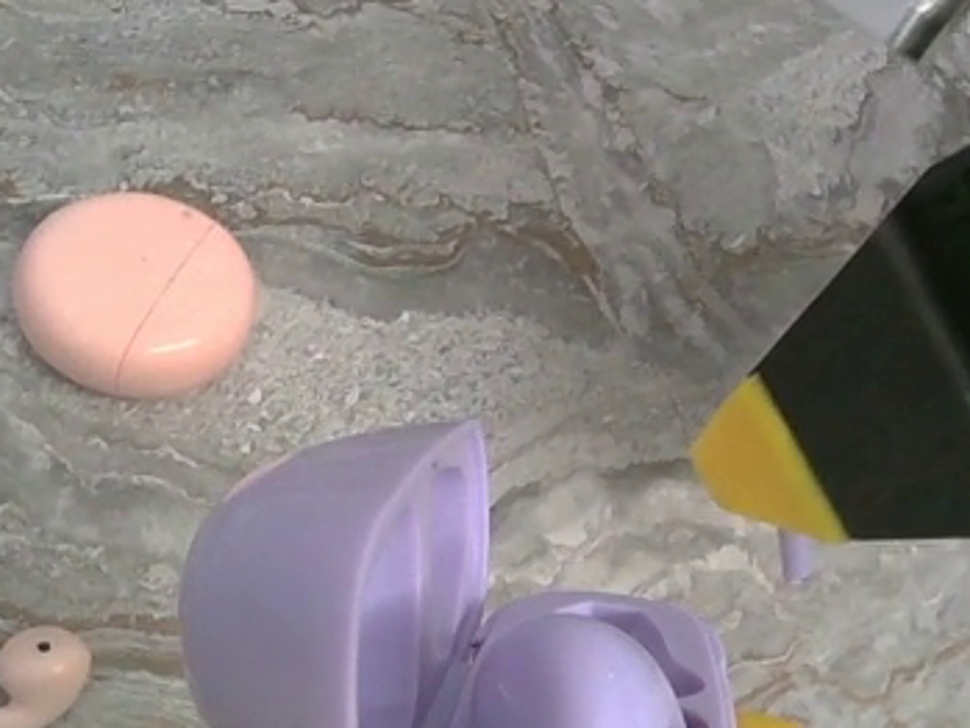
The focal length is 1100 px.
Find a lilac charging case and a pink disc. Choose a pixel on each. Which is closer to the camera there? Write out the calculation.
Lilac charging case: at (354, 682), depth: about 5.8 cm
Pink disc: at (132, 284), depth: about 22.6 cm
Compare the depths: 5.8 < 22.6
Closer to the camera: lilac charging case
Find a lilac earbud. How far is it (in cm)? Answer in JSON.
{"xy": [576, 721], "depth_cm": 6.1}
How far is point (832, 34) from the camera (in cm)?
44.9
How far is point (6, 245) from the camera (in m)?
0.24
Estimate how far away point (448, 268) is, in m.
0.29
